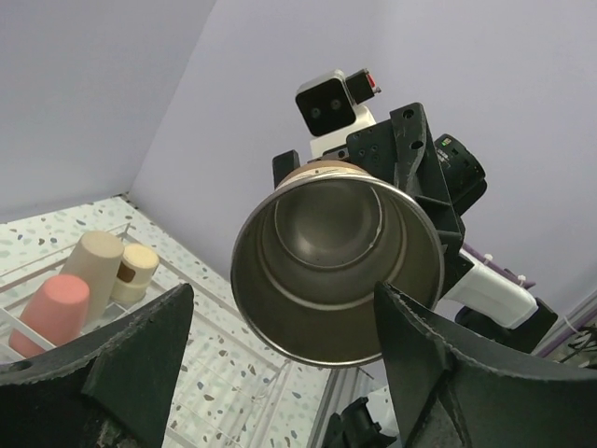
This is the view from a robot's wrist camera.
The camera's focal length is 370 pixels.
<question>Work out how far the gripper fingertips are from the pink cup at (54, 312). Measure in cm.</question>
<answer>43.2 cm</answer>
